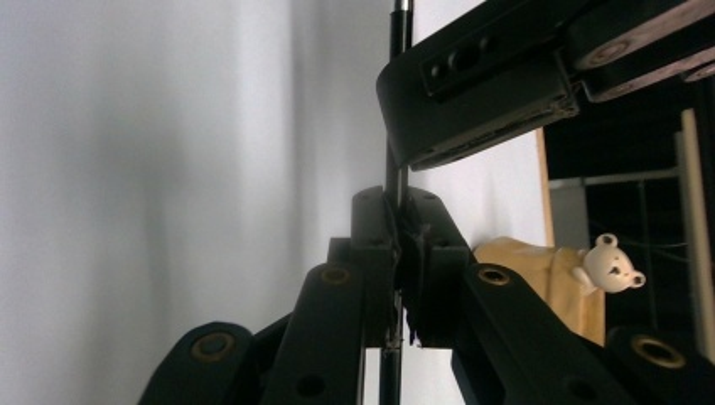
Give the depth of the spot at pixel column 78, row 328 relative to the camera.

Its depth is about 11.1 cm.

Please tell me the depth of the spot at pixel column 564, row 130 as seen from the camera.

201.7 cm from the camera.

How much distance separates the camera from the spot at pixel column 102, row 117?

The camera is 11.8 cm from the spot at pixel column 102, row 117.

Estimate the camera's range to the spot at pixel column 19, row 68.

The camera is 10.5 cm from the spot at pixel column 19, row 68.

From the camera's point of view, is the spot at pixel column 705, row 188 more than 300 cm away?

Nope

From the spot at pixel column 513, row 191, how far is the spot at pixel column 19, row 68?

Roughly 36.3 cm in a straight line.

